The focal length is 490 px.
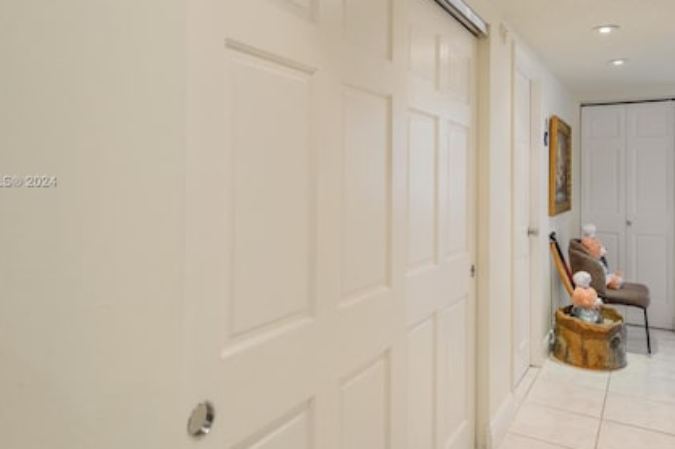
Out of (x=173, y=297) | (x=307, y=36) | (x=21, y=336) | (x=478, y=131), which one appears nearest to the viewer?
(x=21, y=336)

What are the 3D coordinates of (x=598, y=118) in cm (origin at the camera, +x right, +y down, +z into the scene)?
(257, -104, 459)

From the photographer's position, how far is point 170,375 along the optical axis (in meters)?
0.89

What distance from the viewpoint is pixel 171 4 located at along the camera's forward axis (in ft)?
2.74

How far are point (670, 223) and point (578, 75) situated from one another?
166 cm

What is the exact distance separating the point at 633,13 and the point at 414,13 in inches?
60.1

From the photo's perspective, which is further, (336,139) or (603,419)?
(603,419)

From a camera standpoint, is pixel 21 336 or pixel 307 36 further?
pixel 307 36

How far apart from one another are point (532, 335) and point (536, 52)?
2022 mm

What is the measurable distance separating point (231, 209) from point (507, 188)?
82.1 inches

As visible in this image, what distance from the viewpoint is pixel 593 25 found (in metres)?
2.65

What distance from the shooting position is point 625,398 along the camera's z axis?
10.1 feet

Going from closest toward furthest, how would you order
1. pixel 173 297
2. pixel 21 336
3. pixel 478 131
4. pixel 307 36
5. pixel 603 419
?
pixel 21 336 < pixel 173 297 < pixel 307 36 < pixel 478 131 < pixel 603 419

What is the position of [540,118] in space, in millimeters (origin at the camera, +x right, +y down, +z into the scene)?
(1482, -776, 3429)

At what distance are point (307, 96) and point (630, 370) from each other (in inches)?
135

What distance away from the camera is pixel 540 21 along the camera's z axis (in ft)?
8.63

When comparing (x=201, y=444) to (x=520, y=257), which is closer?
(x=201, y=444)

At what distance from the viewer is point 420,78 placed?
5.90 ft

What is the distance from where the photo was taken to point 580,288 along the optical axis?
3.59m

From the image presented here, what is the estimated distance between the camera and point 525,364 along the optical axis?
3.42 meters

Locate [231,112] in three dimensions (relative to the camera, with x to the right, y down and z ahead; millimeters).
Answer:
(-216, -234, 1005)

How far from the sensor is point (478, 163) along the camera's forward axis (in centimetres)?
238

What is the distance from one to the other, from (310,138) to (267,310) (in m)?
0.43
